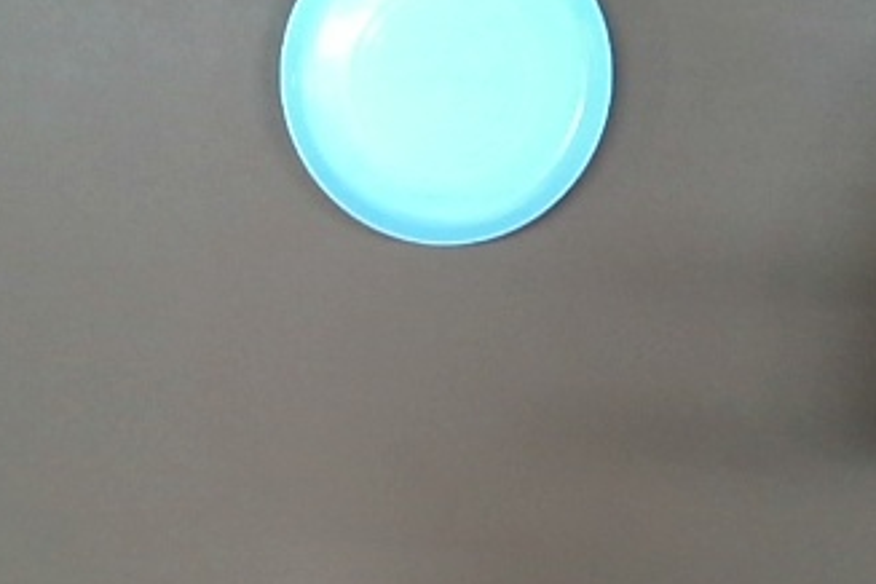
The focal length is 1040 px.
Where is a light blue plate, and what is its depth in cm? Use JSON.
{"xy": [446, 49], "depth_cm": 58.7}
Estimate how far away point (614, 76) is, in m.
0.593
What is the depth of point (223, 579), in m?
0.672
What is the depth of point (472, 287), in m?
0.623
